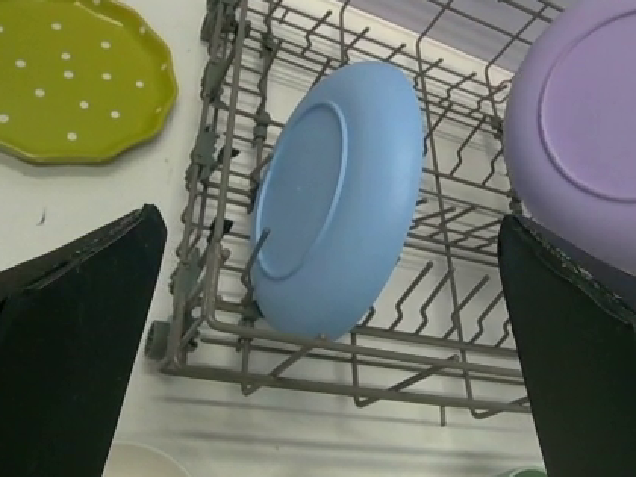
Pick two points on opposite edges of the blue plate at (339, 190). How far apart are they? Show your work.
Actual span ~ 17.4 cm
Edges: (303, 334), (371, 63)
Span in the image = sqrt((371 - 303)**2 + (334 - 63)**2) = 279 px
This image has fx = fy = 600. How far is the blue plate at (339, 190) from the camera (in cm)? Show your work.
Depth = focal length * actual span / span in the image = 600 * 17.4 / 279 = 37.4 cm
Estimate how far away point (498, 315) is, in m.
0.590
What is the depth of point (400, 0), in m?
0.747
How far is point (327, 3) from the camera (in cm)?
73.9
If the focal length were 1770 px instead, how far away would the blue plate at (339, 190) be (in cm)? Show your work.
Depth = focal length * actual span / span in the image = 1770 * 17.4 / 279 = 110.4 cm
